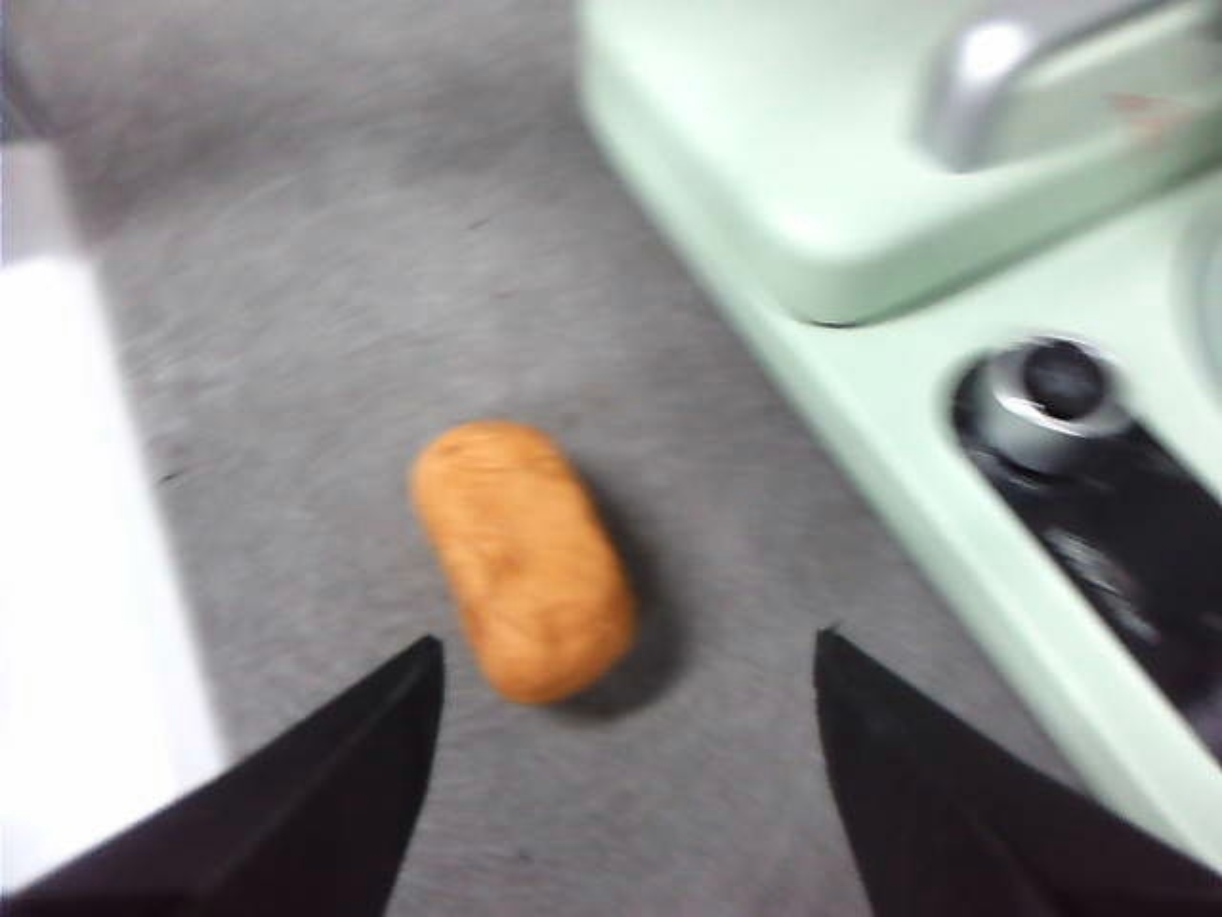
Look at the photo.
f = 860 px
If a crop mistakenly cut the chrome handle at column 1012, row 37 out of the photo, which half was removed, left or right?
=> Right
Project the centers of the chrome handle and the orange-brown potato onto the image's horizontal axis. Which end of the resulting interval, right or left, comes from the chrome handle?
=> Right
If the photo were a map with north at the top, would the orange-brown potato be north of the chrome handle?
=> No
